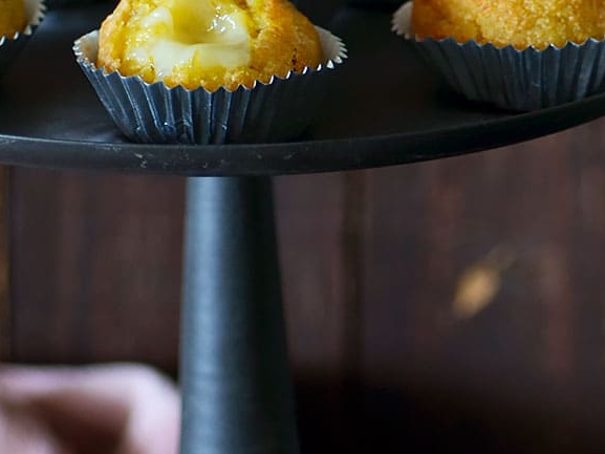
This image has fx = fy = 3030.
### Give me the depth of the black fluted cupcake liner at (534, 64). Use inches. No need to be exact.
24in

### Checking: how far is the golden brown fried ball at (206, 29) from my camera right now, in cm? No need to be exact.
59cm

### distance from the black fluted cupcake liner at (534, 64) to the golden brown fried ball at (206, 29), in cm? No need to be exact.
7cm

